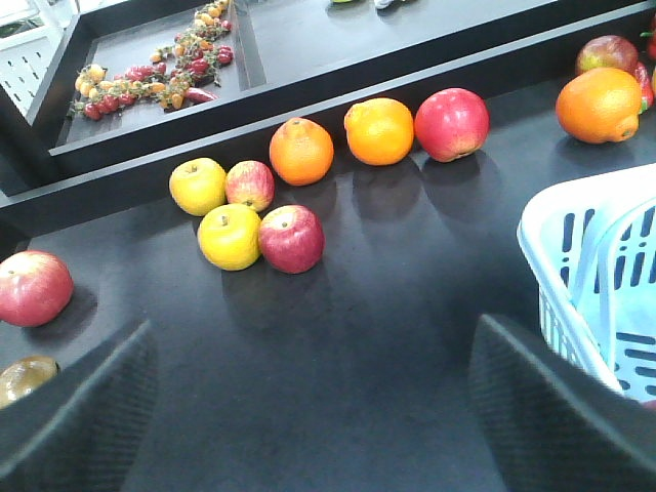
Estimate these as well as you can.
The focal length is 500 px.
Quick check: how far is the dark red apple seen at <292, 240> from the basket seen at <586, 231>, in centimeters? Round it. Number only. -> 29
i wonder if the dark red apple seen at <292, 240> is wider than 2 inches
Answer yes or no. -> yes
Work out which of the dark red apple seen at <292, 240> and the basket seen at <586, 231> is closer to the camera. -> basket
